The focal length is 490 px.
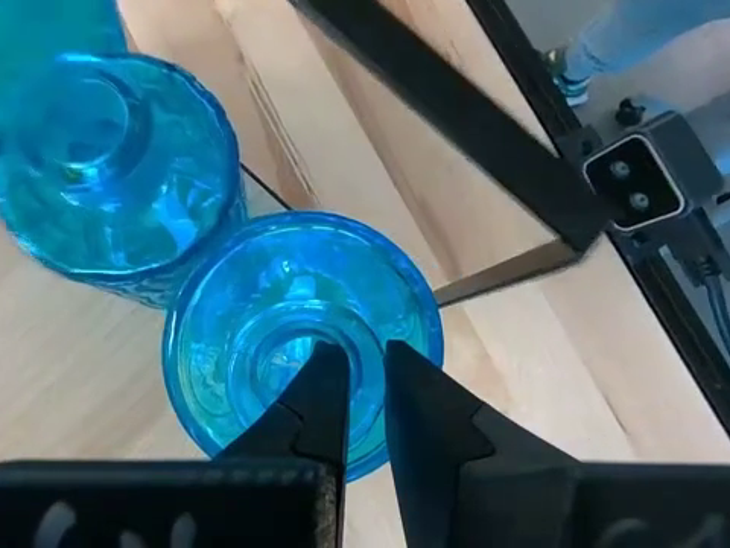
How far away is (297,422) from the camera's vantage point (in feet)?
0.22

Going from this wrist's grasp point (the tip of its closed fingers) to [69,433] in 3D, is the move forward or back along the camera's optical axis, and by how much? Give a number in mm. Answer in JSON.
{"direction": "forward", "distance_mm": 74}

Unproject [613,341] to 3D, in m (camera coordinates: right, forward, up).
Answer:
(0.135, 0.278, -0.037)

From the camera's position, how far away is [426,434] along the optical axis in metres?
0.07

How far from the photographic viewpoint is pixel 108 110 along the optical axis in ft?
0.36

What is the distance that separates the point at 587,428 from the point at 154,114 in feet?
0.84

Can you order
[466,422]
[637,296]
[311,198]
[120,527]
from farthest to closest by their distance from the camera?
[637,296]
[311,198]
[466,422]
[120,527]

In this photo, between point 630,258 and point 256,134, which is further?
point 630,258

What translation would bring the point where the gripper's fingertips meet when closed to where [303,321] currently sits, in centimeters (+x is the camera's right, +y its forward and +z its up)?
(-1.5, 0.1, 0.9)

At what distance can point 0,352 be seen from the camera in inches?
7.24

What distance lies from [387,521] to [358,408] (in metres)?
0.17

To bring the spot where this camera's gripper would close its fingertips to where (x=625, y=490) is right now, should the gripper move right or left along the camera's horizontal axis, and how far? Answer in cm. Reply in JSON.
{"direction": "right", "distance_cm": 1.8}

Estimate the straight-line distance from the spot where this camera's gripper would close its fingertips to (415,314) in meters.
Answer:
0.02

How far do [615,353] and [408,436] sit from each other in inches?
9.35

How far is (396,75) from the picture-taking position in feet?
0.27

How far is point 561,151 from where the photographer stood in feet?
0.94

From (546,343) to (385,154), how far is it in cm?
13.4

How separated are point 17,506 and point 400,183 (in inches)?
9.89

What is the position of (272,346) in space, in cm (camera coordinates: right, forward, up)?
(-2.1, 11.0, -1.6)

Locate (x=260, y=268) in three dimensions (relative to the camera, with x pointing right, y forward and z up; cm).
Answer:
(-2.4, 11.3, 0.1)

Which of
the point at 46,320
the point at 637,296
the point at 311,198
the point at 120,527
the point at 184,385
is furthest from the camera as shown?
the point at 637,296

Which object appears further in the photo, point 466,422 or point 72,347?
point 72,347

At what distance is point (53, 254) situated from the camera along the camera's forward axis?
11.9 cm

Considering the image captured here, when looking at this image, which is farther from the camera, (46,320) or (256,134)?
(256,134)

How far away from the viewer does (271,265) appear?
0.11 m

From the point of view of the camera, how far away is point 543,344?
271mm

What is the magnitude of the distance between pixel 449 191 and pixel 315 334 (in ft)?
0.61
